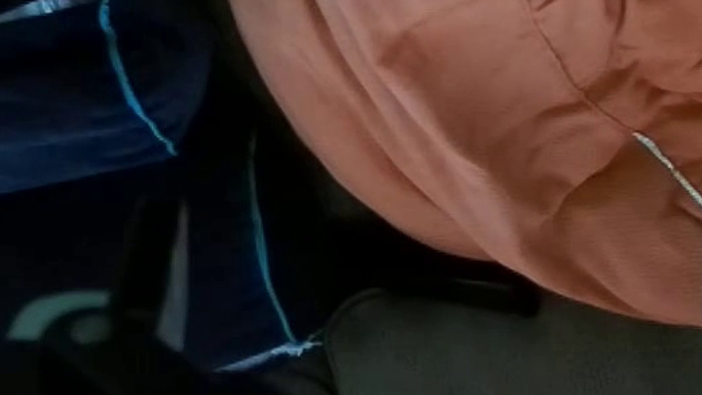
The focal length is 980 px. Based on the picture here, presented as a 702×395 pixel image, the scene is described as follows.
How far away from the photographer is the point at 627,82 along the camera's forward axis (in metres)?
0.532

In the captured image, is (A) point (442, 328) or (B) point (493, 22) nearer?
(B) point (493, 22)

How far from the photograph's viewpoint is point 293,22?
493mm

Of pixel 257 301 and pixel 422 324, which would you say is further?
pixel 422 324

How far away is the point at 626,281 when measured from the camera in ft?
1.869

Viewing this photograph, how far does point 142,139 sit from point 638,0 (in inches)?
12.34

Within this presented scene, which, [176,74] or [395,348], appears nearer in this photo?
[176,74]

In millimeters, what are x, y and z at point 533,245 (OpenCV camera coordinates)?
(98, 25, 551)

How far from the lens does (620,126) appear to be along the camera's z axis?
21.69 inches

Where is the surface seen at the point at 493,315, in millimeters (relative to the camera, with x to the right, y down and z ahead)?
(99, 82, 714)

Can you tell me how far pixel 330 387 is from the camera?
2.563 feet

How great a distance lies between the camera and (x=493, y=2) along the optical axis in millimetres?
449

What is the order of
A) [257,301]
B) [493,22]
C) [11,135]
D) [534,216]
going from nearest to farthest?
[493,22] → [534,216] → [11,135] → [257,301]

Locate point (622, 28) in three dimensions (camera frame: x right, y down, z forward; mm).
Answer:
(132, -84, 495)

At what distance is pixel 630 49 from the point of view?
0.511 meters

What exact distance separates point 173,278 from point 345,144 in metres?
0.421

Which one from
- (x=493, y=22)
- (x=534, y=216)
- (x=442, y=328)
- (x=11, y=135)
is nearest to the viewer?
(x=493, y=22)

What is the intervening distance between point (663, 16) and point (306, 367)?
41.1 centimetres

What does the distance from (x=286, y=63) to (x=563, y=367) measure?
11.12 inches

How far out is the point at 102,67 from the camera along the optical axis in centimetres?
58.2

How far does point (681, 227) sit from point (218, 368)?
1.055 feet

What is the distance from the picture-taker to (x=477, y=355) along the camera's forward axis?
0.700 metres

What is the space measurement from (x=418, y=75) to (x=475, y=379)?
0.940 ft
